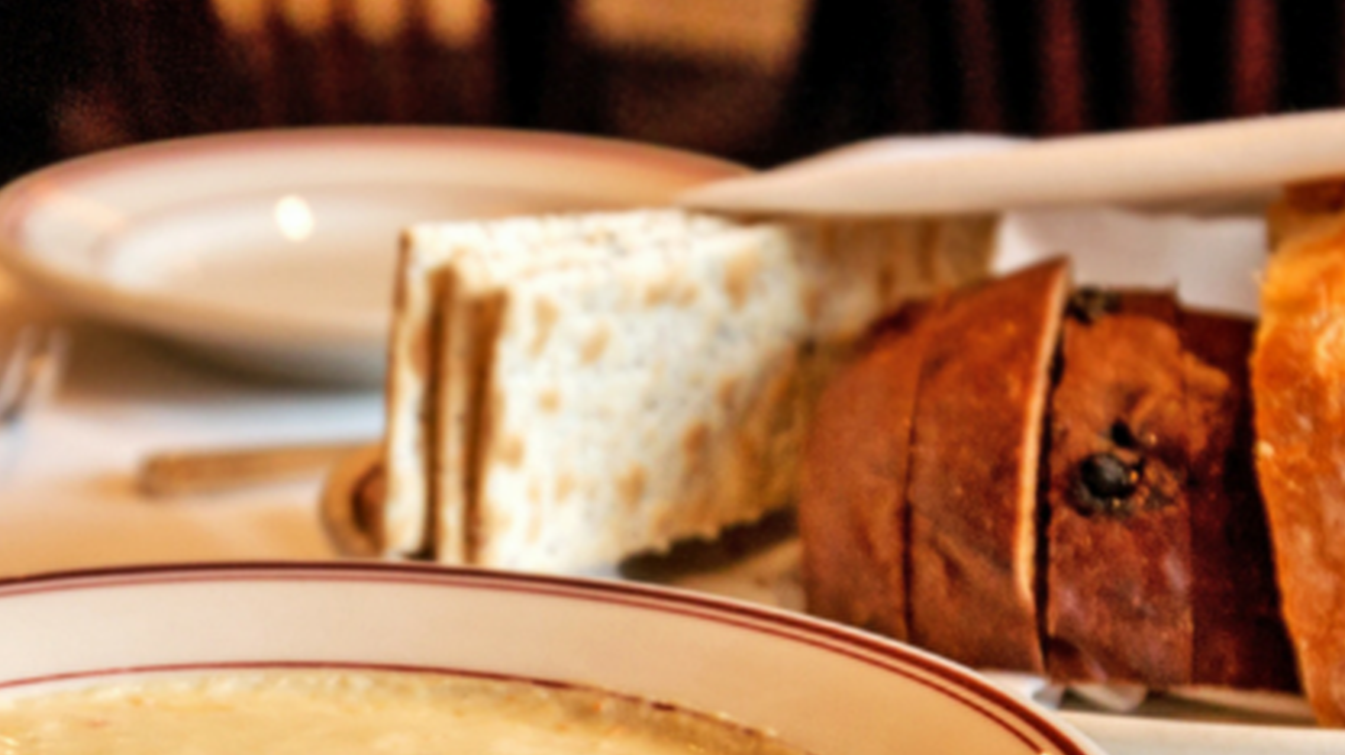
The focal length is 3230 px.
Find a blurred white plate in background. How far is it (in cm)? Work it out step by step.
Position in the image: (295, 227)
Endpoints: (11, 266), (733, 169)
Size in the image = sqrt((733 - 11)**2 + (266 - 169)**2) = 728 px
Actual size ~ 19.6 cm
Depth = focal length * actual size / size in the image = 3230 * 19.6 / 728 = 87.0 cm
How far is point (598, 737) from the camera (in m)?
0.470
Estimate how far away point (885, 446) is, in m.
0.539
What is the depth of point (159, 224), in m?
0.861
